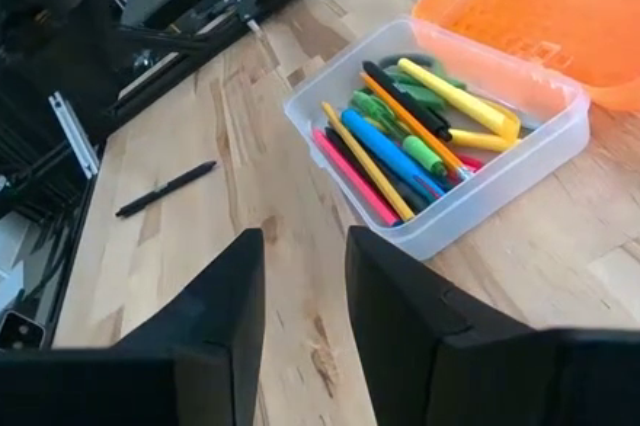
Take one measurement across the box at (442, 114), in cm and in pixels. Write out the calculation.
True size ≈ 14.2 cm
Endpoints: (340, 187), (519, 60)
Size in pixels = √((519 - 340)² + (187 - 60)²) = 219 px
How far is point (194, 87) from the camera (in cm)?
70.8
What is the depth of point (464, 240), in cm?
26.5
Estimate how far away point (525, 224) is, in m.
0.250
